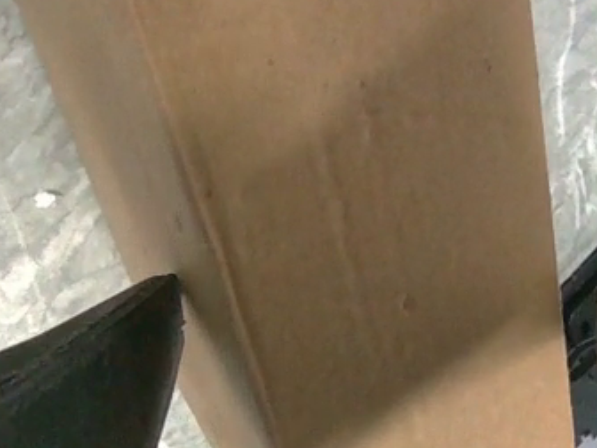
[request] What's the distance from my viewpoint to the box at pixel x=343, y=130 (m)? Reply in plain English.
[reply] From the lens, the box at pixel x=343, y=130 is about 0.119 m away.
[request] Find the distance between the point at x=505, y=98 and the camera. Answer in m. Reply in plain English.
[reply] From the lens, the point at x=505, y=98 is about 0.126 m away.
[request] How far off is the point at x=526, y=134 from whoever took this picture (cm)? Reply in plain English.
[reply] The point at x=526, y=134 has a depth from the camera of 13.0 cm.
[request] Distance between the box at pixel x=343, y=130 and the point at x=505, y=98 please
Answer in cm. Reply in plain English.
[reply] The distance from the box at pixel x=343, y=130 to the point at x=505, y=98 is 3.0 cm.
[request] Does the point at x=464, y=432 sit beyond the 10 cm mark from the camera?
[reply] yes
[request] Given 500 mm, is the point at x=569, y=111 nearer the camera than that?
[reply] yes
